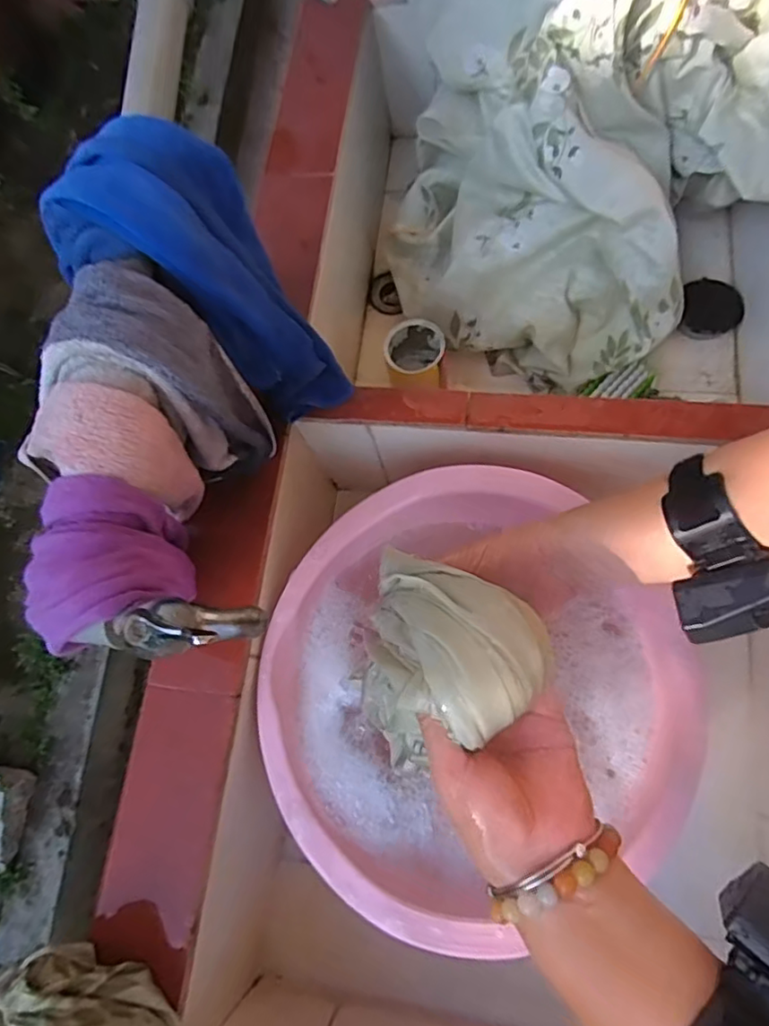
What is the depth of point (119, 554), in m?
0.331
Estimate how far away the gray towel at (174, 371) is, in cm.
41.1
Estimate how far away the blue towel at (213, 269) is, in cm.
45.6
